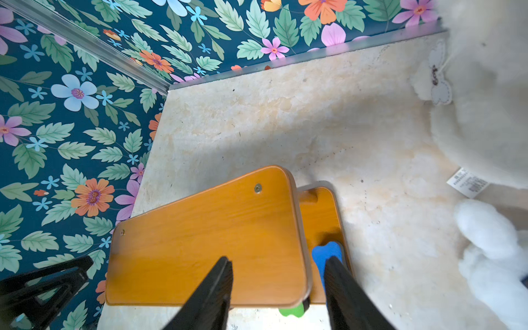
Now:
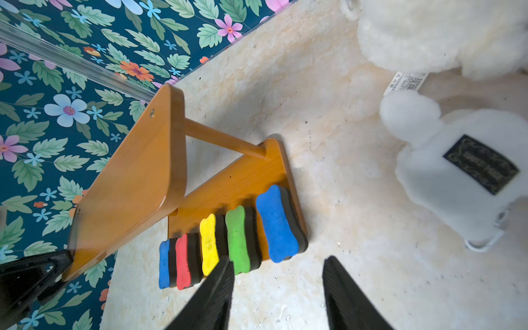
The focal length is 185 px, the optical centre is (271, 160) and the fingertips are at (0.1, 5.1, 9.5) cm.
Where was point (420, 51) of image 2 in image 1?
[505, 177]
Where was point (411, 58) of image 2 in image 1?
[492, 175]
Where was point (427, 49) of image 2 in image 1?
[513, 179]
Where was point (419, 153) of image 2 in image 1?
[495, 266]
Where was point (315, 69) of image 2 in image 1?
[375, 131]
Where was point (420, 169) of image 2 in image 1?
[494, 281]
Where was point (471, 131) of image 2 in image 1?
out of view
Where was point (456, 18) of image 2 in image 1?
out of view
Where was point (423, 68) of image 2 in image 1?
[498, 183]
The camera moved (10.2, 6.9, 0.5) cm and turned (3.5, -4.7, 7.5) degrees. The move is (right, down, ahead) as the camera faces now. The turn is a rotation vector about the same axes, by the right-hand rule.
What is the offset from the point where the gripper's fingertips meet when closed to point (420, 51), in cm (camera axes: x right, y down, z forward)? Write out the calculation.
Match in image 1: (505, 177)
Lens distortion: small
Without the rotation = (505, 177) rotated by (-3.5, 4.7, -7.5) degrees = (551, 156)
Parallax in x = 551 − 420 = 131 px
Pixels from centre = 551 − 271 = 280 px
Depth = (focal length × move right − pixels from centre × move ahead) / parallax = (185 × 10.2 − 280 × 0.5) / 131 = (1887 − 140) / 131 = 1747 / 131 = 13.3 cm
Right of the camera ≈ 10.7 cm
Down from the camera ≈ -7.3 cm
Offset = (right, down, depth) − fingertips = (10.7, -7.3, 13.3) − (0.1, 5.1, 9.5) = (10.6, -12.4, 3.8) cm
Between the fingers? no
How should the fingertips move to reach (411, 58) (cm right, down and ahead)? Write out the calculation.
Match in image 1: (492, 175)
Lens distortion: small
Without the rotation = (492, 175) rotated by (-3.5, 4.7, -7.5) degrees = (534, 155)
Parallax in x = 534 − 411 = 123 px
Pixels from centre = 534 − 271 = 263 px
Depth = (focal length × move right − pixels from centre × move ahead) / parallax = (185 × 10.2 − 263 × 0.5) / 123 = (1887 − 131.5) / 123 = 1755.5 / 123 = 14.3 cm
Right of the camera ≈ 10.8 cm
Down from the camera ≈ -7.3 cm
Offset = (right, down, depth) − fingertips = (10.8, -7.3, 14.3) − (0.1, 5.1, 9.5) = (10.7, -12.4, 4.8) cm
Between the fingers? no
